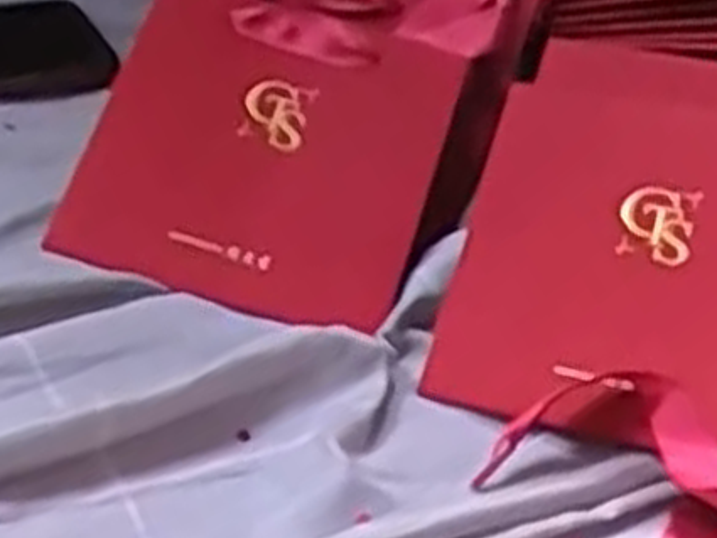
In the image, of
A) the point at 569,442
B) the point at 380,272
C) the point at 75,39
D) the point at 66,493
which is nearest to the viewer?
the point at 66,493

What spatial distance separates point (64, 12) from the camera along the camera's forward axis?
0.66 metres

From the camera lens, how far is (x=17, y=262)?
1.659 ft

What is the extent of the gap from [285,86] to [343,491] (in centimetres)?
19.4

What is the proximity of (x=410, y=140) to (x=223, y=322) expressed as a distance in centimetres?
11.2

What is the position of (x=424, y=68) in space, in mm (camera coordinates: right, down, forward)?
(28, -86, 562)

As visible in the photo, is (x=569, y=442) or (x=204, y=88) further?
(x=204, y=88)

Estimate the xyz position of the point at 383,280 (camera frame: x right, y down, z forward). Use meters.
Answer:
(0.010, 0.005, 0.523)

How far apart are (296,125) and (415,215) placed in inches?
2.49

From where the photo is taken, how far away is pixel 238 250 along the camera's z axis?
520 millimetres

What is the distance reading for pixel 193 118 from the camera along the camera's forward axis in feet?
1.77

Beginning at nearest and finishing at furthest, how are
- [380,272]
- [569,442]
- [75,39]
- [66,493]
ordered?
1. [66,493]
2. [569,442]
3. [380,272]
4. [75,39]

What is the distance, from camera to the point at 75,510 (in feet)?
1.38

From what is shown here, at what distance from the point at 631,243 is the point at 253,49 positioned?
178 mm

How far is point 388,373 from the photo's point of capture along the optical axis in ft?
1.60

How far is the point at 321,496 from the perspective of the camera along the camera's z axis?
1.415ft

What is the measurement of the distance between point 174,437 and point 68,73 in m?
0.24

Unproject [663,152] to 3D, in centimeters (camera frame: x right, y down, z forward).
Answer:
(11.8, -4.5, 51.7)

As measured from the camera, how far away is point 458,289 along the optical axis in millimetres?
508

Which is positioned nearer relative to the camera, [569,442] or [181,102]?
[569,442]

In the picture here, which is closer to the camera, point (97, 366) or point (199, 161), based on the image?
point (97, 366)

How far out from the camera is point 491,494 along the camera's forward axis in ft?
1.47
